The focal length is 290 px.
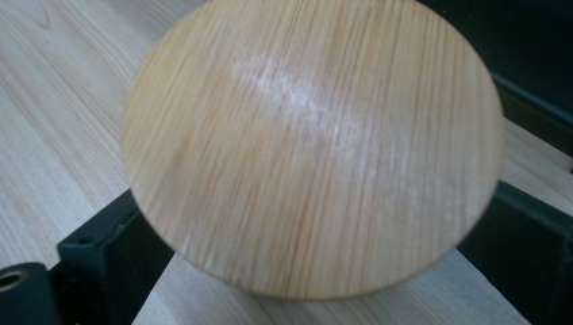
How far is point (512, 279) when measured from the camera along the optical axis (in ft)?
0.231

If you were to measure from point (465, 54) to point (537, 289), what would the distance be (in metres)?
0.054

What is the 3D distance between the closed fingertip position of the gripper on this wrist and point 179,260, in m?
0.066

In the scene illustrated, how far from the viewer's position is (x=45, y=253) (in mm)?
129

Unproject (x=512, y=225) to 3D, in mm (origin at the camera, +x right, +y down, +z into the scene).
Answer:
(53, 15, 69)

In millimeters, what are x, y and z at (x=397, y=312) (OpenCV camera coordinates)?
(44, 58, 114)

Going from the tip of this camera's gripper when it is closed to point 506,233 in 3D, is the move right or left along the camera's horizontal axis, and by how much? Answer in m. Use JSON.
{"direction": "right", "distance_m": 0.045}

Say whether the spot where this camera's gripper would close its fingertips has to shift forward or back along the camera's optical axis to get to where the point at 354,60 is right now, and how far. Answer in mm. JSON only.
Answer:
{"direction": "back", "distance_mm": 57}

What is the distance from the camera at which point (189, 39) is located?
6.0 cm

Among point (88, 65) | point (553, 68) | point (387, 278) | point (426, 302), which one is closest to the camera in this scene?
point (387, 278)

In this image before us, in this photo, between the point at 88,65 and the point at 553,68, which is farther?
the point at 88,65

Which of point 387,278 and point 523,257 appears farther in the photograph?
point 523,257

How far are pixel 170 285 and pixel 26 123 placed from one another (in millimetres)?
124

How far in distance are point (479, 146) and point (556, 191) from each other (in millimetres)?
123

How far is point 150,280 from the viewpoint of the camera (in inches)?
2.88

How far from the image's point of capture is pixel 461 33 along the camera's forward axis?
0.152 m

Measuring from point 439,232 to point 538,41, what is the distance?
0.166m

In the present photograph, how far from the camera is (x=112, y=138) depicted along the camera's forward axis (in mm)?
152

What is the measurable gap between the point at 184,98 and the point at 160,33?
0.158 meters

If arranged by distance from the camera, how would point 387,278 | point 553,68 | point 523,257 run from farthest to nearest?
point 553,68
point 523,257
point 387,278

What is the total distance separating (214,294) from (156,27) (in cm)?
16.2

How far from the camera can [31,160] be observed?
5.87 inches

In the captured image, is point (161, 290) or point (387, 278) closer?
point (387, 278)

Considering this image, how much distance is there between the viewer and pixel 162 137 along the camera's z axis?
0.167 ft

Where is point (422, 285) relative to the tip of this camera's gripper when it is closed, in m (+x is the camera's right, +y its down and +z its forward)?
(0.046, 0.043, 0.005)

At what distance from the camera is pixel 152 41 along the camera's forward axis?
180 millimetres

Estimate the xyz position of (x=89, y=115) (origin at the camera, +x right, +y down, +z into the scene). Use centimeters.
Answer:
(-10.7, -2.5, 15.9)
